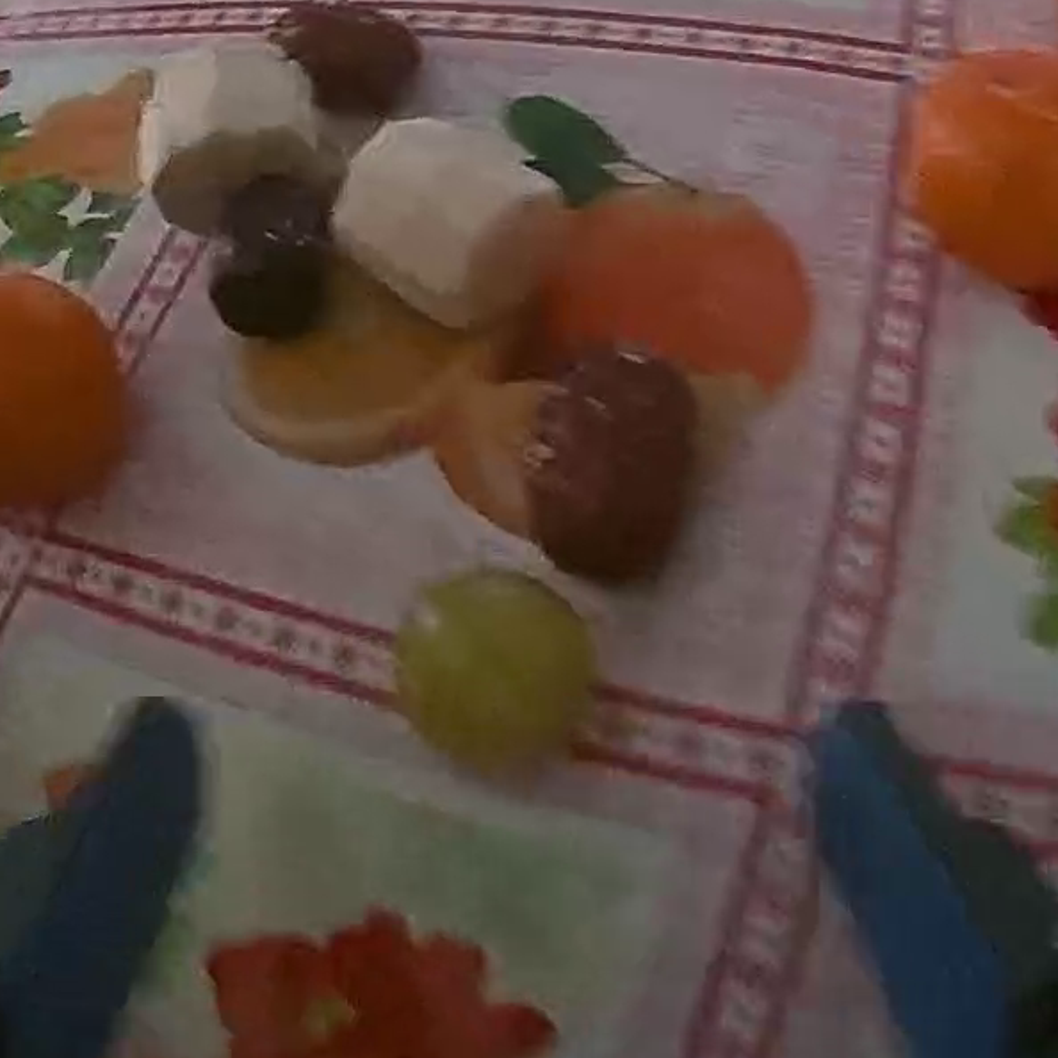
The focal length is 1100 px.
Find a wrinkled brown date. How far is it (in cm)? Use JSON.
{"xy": [610, 453], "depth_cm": 13.1}
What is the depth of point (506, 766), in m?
0.129
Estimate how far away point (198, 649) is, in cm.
14.6
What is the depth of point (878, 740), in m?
0.100
